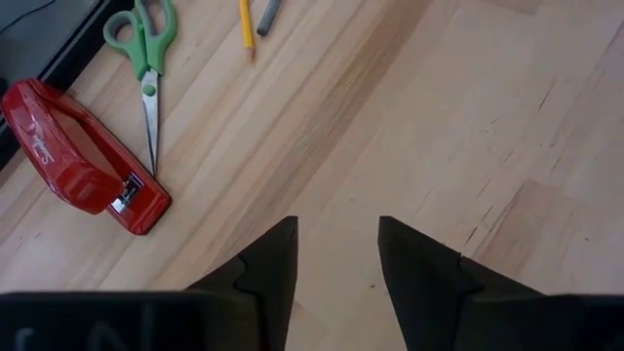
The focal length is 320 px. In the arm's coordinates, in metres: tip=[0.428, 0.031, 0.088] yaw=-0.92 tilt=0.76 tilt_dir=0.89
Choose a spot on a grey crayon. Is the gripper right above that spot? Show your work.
Grey crayon: at (267, 19)
Where the gripper would land: (365, 264)
Error right in the picture ≈ -0.069 m
Error up in the picture ≈ 0.203 m
Picture right, in the arm's axes = (cos(yaw), sin(yaw)) = (cos(-0.92), sin(-0.92)) = (0.606, -0.796)
Picture up, in the arm's axes = (-sin(yaw), cos(yaw)) = (0.796, 0.606)
Move = error right × picture right + error up × picture up = -0.069 × (0.606, -0.796) + 0.203 × (0.796, 0.606) = (0.120, 0.178) m
Target = tip + move = (0.428, 0.031) + (0.120, 0.178) = (0.548, 0.209) m
Length of the move = √(0.120² + 0.178²) = 0.215 m
Lined up (within 0.02 m)? 0.215 ≥ 0.02, so no
